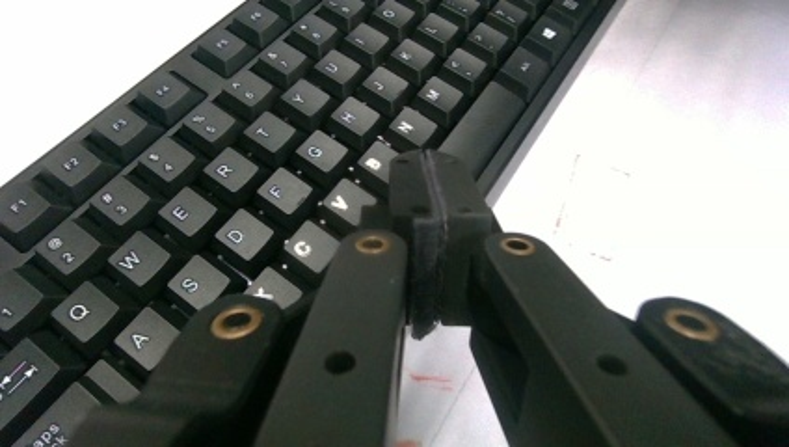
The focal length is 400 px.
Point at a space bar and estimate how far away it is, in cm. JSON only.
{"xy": [481, 133], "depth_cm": 14.9}
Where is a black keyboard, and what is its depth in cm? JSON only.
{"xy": [192, 202], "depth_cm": 12.6}
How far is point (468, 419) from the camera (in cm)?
12.4
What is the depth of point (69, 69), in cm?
17.0
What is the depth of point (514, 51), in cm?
16.6
